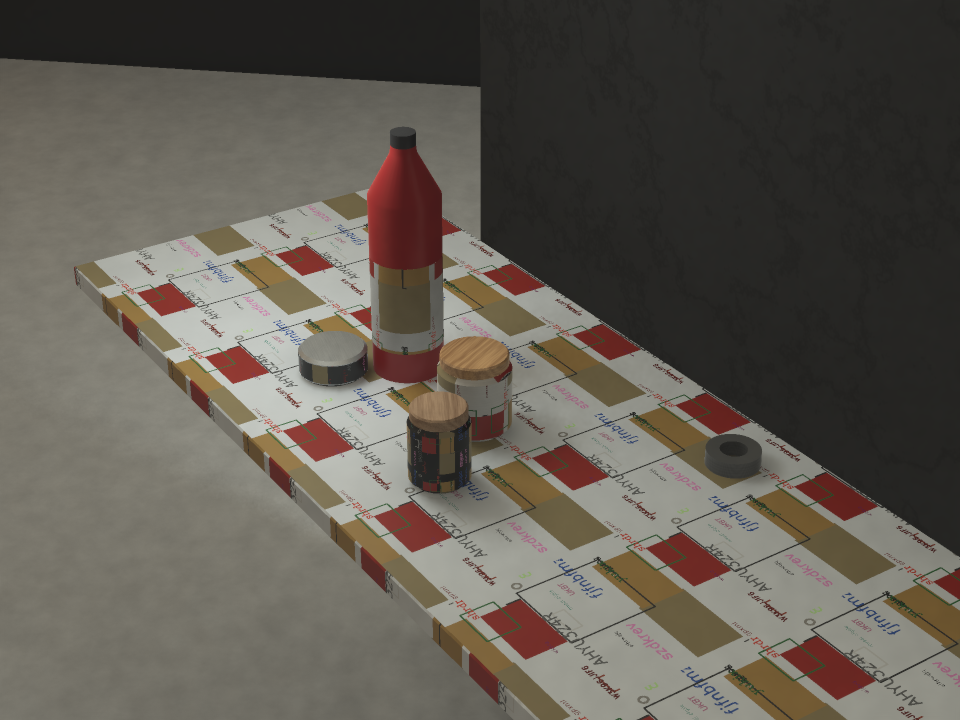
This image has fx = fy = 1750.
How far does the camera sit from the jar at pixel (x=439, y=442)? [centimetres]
188
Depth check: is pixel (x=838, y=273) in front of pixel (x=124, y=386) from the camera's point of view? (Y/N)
Y
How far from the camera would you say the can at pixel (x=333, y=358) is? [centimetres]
211
